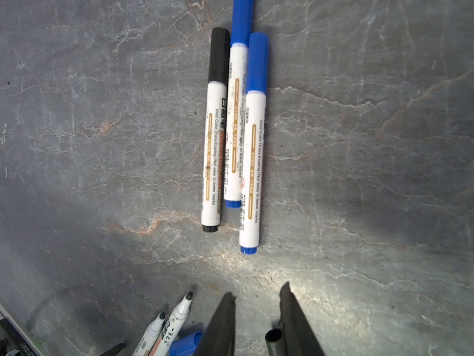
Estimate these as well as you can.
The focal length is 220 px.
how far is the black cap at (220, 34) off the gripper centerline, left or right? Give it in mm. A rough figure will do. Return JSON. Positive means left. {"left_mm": 24}
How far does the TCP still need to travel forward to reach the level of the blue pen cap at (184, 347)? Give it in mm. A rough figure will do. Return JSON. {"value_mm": 45}
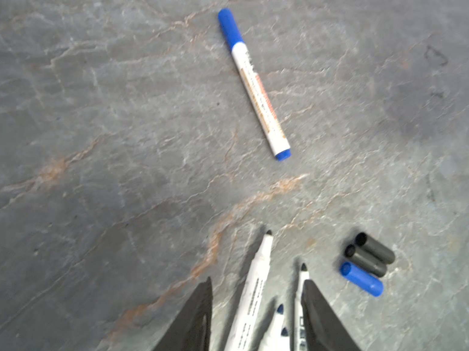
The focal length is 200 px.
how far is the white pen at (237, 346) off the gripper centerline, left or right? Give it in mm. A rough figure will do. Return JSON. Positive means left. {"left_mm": 9}
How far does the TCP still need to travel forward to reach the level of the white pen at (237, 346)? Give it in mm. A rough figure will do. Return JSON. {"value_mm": 10}
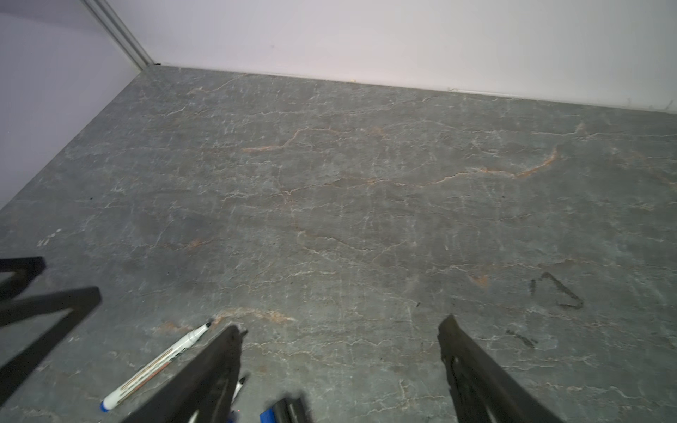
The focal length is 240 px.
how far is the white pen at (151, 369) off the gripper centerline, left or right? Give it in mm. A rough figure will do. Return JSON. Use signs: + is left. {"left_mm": 217}
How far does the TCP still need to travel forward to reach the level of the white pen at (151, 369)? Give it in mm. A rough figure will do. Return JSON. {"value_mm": 103}
